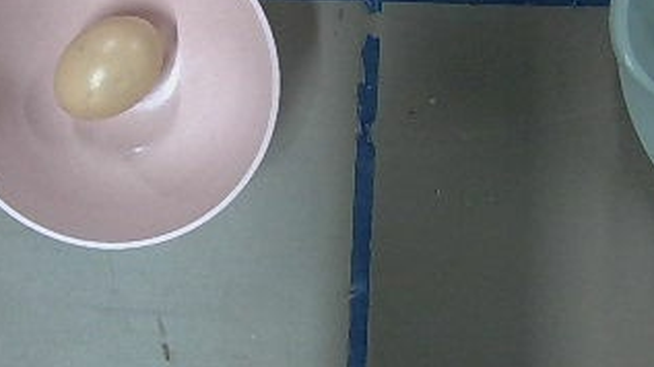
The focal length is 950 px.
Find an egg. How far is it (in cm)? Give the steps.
Location: (112, 62)
Edge pixels: (66, 111), (152, 25)
Apparent size = sqrt((152 - 66)^2 + (111 - 25)^2) = 122 px
Actual size ≈ 5.7 cm
Depth = focal length * actual size / apparent size = 950 * 5.7 / 122 = 44.4 cm
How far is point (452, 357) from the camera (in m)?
0.510
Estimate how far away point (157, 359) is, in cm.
51.0
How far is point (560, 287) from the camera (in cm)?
50.4
